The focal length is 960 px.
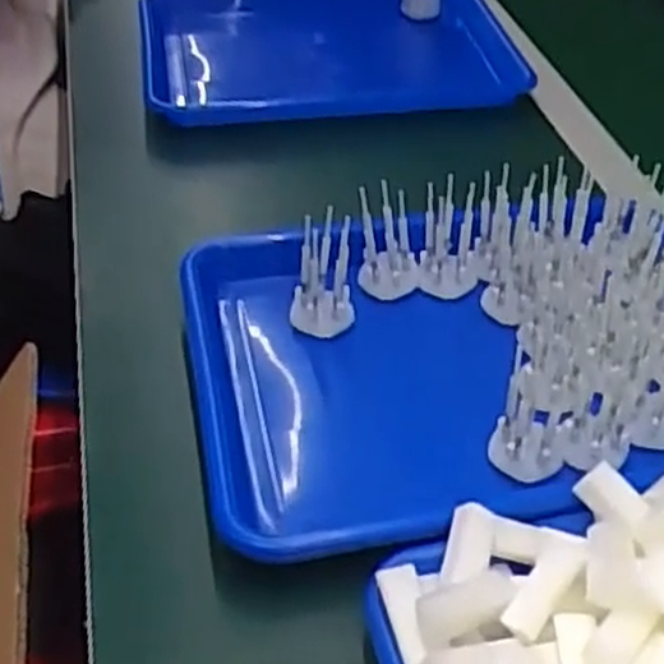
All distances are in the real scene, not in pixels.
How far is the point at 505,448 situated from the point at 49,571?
619 mm

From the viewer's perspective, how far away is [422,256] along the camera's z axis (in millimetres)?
629

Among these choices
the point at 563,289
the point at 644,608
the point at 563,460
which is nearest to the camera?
the point at 644,608

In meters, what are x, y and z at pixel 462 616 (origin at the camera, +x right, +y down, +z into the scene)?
(0.056, 0.121, 0.414)

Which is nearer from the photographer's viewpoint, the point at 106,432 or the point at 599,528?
the point at 599,528

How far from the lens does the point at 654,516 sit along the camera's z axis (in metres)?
0.435

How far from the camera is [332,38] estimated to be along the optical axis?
3.230 ft

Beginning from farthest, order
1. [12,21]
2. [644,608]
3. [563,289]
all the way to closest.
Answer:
1. [12,21]
2. [563,289]
3. [644,608]

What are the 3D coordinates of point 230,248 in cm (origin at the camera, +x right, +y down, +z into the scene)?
(-6.6, -5.4, 62.7)

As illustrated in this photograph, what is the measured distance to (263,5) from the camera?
39.04 inches

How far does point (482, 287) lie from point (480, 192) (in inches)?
2.45

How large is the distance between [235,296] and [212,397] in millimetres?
117

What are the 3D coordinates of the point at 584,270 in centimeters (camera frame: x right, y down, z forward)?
(16.4, -4.0, 62.0)

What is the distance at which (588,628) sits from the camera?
0.400 m

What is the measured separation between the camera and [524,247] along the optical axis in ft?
2.011

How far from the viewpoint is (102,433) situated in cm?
54.3

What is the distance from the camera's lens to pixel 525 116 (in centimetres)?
81.0

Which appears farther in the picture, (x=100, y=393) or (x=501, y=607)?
(x=100, y=393)

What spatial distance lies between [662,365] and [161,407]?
0.954 feet

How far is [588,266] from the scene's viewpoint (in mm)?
623

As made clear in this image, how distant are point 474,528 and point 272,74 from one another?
2.284 feet

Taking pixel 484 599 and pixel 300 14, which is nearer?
pixel 484 599

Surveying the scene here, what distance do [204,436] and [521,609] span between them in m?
0.194
